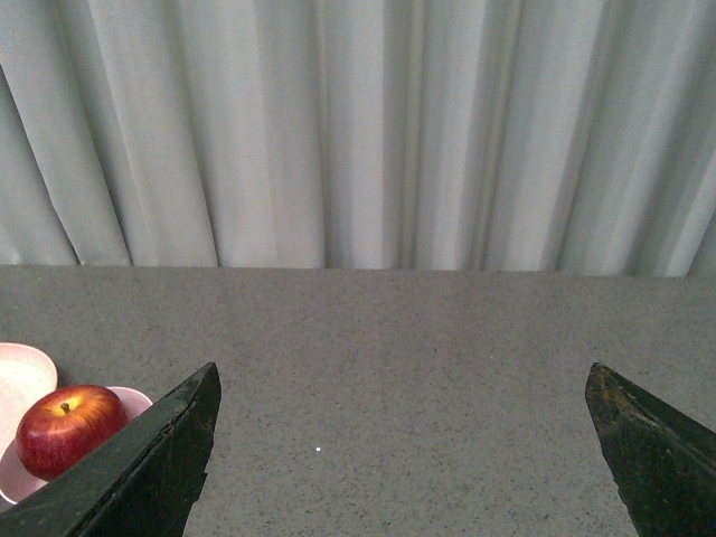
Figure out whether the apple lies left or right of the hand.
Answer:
left
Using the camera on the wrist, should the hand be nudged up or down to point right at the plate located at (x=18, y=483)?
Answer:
down
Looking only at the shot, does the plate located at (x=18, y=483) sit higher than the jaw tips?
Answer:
no
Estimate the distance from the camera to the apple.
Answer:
352mm
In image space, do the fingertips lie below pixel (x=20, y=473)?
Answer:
no
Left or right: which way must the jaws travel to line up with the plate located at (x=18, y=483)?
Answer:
left
